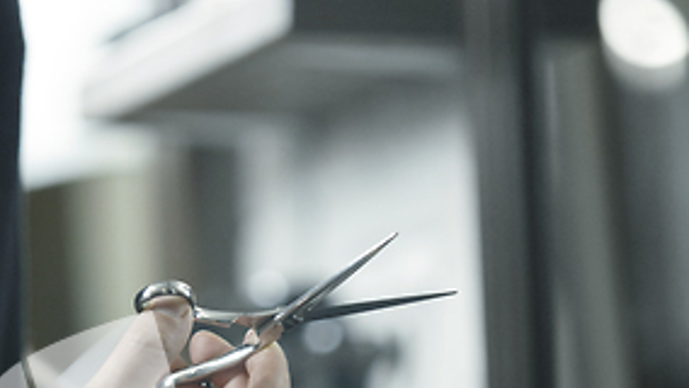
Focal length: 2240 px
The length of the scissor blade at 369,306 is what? ~73mm
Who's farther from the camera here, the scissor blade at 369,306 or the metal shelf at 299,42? the metal shelf
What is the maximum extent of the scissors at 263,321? ~152mm
